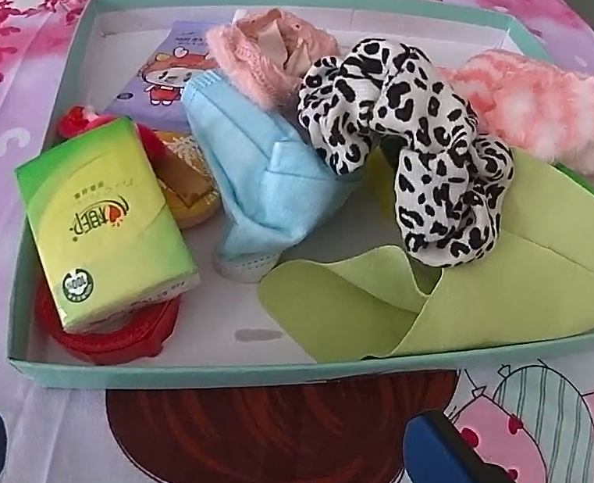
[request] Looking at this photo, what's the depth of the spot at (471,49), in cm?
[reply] 31 centimetres.
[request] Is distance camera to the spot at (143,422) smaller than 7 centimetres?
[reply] no
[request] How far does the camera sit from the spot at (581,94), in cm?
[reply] It's about 18 centimetres away.
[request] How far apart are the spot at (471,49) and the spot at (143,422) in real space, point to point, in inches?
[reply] Just about 12 inches.
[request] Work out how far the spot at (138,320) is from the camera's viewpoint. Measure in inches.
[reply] The camera is 6 inches from the spot at (138,320).
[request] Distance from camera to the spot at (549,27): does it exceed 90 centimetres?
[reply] no
